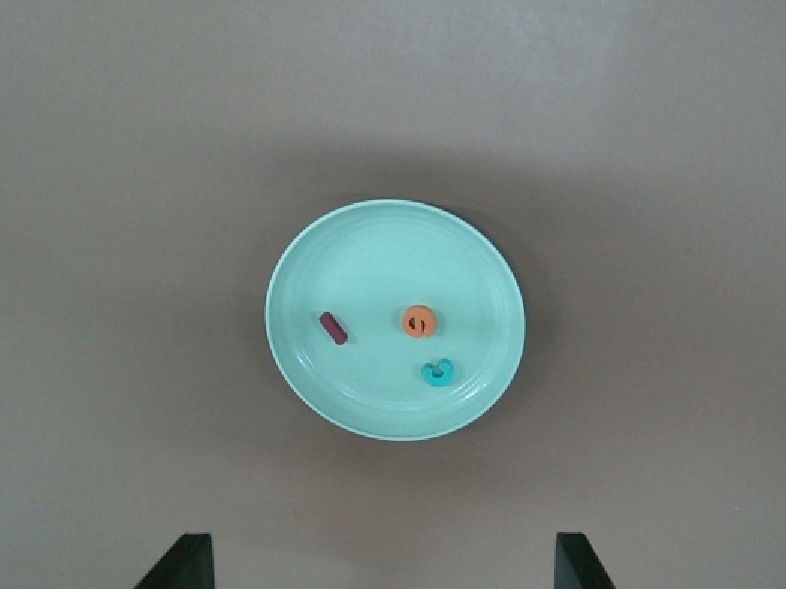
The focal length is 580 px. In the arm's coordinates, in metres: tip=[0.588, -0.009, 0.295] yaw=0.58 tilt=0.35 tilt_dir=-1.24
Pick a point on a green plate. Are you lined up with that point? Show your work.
Green plate: at (372, 259)
Where the gripper would land: (442, 245)
Error right in the picture ≈ -0.053 m
Error up in the picture ≈ -0.012 m
Picture right, in the arm's axes = (cos(yaw), sin(yaw)) = (cos(0.58), sin(0.58)) = (0.836, 0.548)
Picture up, in the arm's axes = (-sin(yaw), cos(yaw)) = (-0.548, 0.836)
Move = error right × picture right + error up × picture up = -0.053 × (0.836, 0.548) + (-0.012) × (-0.548, 0.836) = (-0.038, -0.039) m
Goal = tip + move = (0.588, -0.009) + (-0.038, -0.039) = (0.550, -0.048) m
Length of the move = √((-0.038)² + (-0.039)²) = 0.054 m
Lined up (within 0.02 m)? 0.054 ≥ 0.02, so no
